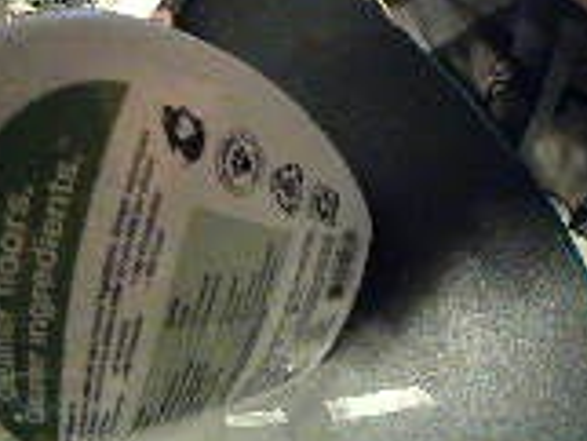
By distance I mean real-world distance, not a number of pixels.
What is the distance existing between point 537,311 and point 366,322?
0.231ft

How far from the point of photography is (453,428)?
8.4cm

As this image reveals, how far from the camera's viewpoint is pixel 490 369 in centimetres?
8.2

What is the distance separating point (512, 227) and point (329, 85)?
0.116 metres

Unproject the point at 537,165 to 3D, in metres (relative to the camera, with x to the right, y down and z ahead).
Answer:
(0.640, -0.140, 0.554)

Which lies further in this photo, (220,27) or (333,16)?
(220,27)

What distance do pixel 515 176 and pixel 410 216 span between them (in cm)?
4.7

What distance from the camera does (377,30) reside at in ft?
0.433

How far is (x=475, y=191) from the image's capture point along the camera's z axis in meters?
0.097

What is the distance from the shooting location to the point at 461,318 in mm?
93

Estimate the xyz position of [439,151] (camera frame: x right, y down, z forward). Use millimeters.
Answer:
(63, -30, 107)

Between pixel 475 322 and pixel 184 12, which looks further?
pixel 184 12

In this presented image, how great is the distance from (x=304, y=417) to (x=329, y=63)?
19.4 centimetres

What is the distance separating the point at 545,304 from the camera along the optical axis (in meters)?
0.076

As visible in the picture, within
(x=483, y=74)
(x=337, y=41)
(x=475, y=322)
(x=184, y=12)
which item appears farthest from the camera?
(x=483, y=74)

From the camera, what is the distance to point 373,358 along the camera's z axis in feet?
0.356

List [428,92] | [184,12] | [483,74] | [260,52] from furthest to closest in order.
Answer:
[483,74] > [184,12] > [260,52] > [428,92]

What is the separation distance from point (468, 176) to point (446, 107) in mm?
34

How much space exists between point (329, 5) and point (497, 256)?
18.2 centimetres

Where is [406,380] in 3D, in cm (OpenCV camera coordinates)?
(4.7, 6.7, 9.9)

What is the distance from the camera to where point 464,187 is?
99mm

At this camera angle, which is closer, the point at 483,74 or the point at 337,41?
the point at 337,41

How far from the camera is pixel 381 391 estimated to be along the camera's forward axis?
0.104m
